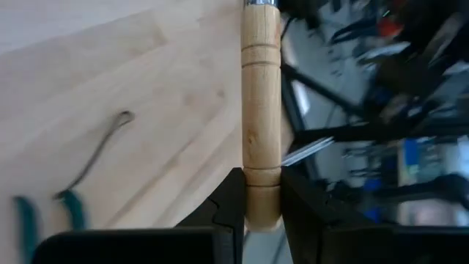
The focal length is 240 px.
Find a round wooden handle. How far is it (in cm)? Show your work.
Pixel: (261, 15)
Opposite edges: (243, 117), (280, 117)
Apparent size = 280 - 243 = 37 px
Actual size ≈ 1.6 cm
Distance from the camera = focal length × actual size / apparent size = 240 × 1.6 / 37 = 10.4 cm
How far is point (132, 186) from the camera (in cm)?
29.0
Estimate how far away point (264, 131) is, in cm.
9.8
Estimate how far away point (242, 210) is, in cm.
6.9
